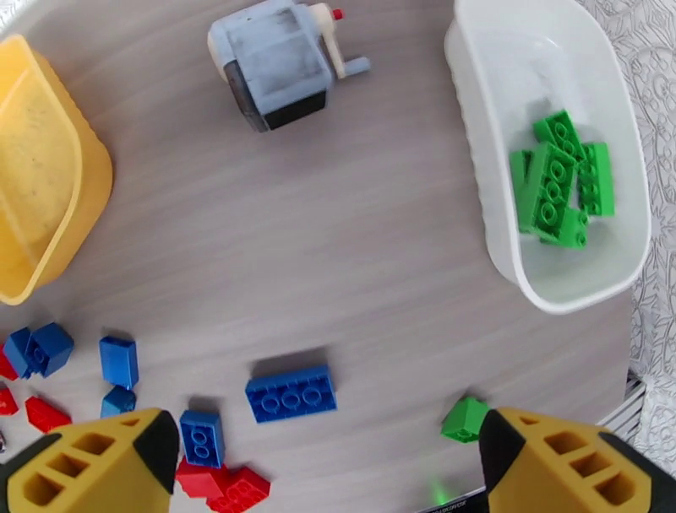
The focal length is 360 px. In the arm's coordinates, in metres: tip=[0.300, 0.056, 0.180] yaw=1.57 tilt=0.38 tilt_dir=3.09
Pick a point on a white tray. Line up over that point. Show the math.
White tray: at (490, 212)
Where the gripper would land: (333, 307)
Error right in the picture ≈ 0.106 m
Error up in the picture ≈ 0.068 m
Picture right, in the arm's axes = (cos(yaw), sin(yaw)) = (cos(1.57), sin(1.57)) = (0.001, 1.000)
Picture up, in the arm's axes = (-sin(yaw), cos(yaw)) = (-1.000, 0.001)
Move = error right × picture right + error up × picture up = 0.106 × (0.001, 1.000) + 0.068 × (-1.000, 0.001) = (-0.068, 0.106) m
New position = tip + move = (0.300, 0.056) + (-0.068, 0.106) = (0.232, 0.162) m
Distance to move = √((-0.068)² + 0.106²) = 0.126 m
Lined up already (within 0.02 m)? 0.126 ≥ 0.02, so no
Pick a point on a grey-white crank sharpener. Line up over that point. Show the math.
Grey-white crank sharpener: at (274, 72)
Where the gripper would land: (333, 307)
Error right in the picture ≈ -0.033 m
Error up in the picture ≈ 0.147 m
Picture right, in the arm's axes = (cos(yaw), sin(yaw)) = (cos(1.57), sin(1.57)) = (0.001, 1.000)
Picture up, in the arm's axes = (-sin(yaw), cos(yaw)) = (-1.000, 0.001)
Move = error right × picture right + error up × picture up = -0.033 × (0.001, 1.000) + 0.147 × (-1.000, 0.001) = (-0.147, -0.033) m
New position = tip + move = (0.300, 0.056) + (-0.147, -0.033) = (0.153, 0.023) m
Distance to move = √((-0.147)² + (-0.033)²) = 0.151 m
Lined up already (within 0.02 m)? 0.151 ≥ 0.02, so no
